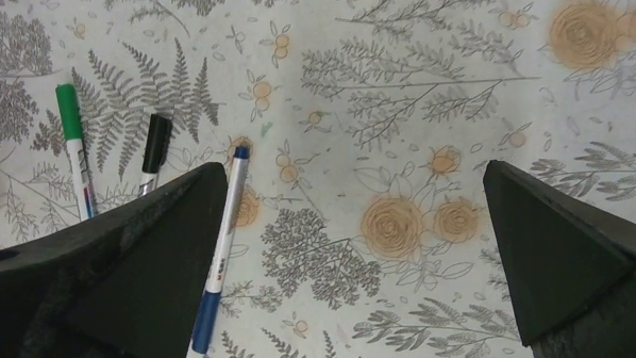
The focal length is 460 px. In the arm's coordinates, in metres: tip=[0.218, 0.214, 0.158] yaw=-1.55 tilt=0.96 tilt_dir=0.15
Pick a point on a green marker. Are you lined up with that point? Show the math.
Green marker: at (66, 95)
Going straight down, the gripper lands at: (401, 162)
Error right in the picture ≈ -0.247 m
Error up in the picture ≈ 0.049 m
Picture right, in the arm's axes = (cos(yaw), sin(yaw)) = (cos(-1.55), sin(-1.55)) = (0.021, -1.000)
Picture up, in the arm's axes = (-sin(yaw), cos(yaw)) = (1.000, 0.021)
Move = error right * picture right + error up * picture up = -0.247 * (0.021, -1.000) + 0.049 * (1.000, 0.021) = (0.044, 0.248) m
Goal = tip + move = (0.218, 0.214) + (0.044, 0.248) = (0.262, 0.462) m
Distance to move = sqrt(0.044^2 + 0.248^2) = 0.252 m
Lined up (within 0.02 m)? 0.252 >= 0.02, so no
